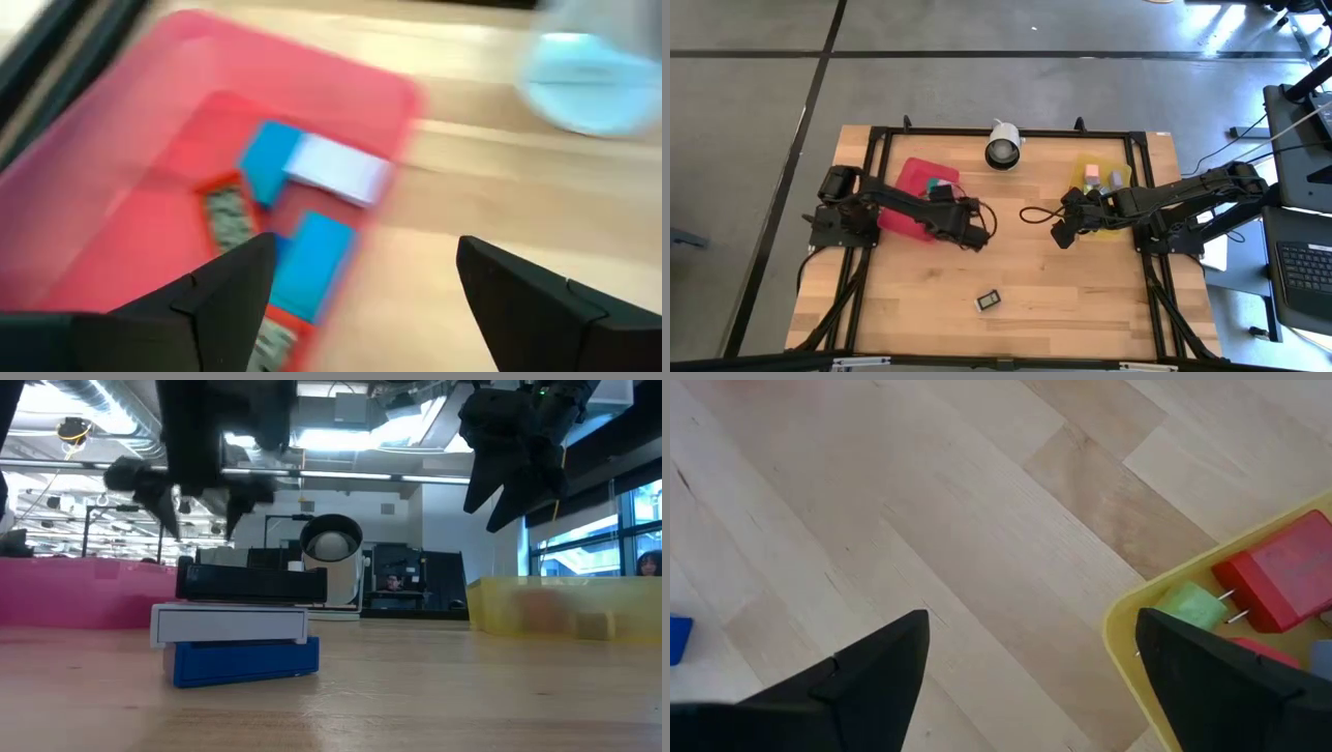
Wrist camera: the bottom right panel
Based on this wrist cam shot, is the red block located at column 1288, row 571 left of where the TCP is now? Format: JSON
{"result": false}
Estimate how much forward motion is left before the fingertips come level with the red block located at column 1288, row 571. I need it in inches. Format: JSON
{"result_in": 3.2}
